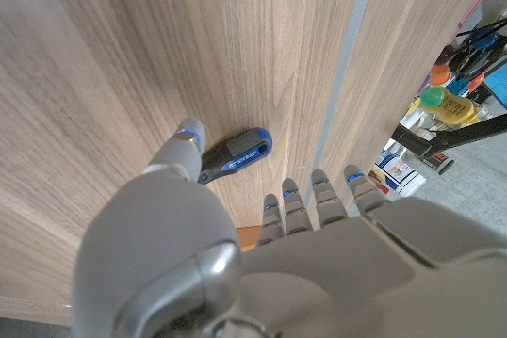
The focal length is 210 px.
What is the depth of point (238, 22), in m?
0.17
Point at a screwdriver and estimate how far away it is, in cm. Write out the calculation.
Location: (234, 155)
Edge pixels: (225, 140), (240, 169)
Apparent span = sqrt((240 - 225)**2 + (169 - 140)**2) = 33 px
Real span ~ 3.4 cm
Distance from the camera = focal length * real span / apparent span = 210 * 3.4 / 33 = 21.6 cm
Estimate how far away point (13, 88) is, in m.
0.12
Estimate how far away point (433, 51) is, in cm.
36.0
